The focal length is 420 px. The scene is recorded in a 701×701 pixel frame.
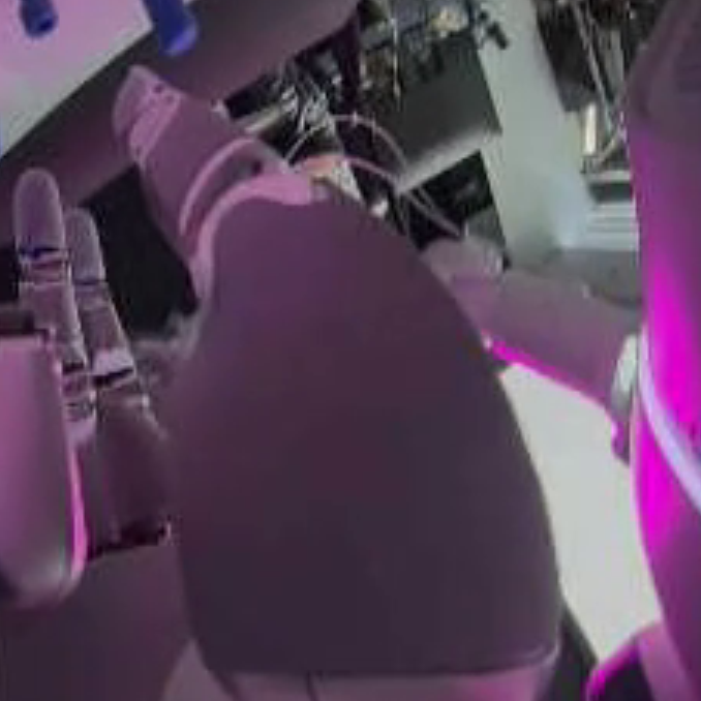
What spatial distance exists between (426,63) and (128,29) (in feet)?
4.835

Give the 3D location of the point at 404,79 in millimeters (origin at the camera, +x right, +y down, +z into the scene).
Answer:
(243, -779, 1441)

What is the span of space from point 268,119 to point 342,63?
0.952 m

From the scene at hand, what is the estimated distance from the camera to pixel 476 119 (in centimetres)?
145.8

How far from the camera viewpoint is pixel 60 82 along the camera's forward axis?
186 millimetres

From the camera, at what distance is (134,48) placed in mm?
223

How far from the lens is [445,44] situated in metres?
1.406

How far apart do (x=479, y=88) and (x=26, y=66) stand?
5.186ft

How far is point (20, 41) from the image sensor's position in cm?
11.9

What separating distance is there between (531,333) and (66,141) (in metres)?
0.542

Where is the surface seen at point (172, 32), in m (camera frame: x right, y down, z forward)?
(-0.061, -0.097, 0.128)

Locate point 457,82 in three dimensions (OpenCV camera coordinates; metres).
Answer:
(0.438, -0.757, 1.433)

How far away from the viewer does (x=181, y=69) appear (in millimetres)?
325

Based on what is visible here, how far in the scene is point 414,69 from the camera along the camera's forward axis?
143.3 cm

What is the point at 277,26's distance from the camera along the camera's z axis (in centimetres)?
39.7

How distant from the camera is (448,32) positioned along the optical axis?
1.412 meters
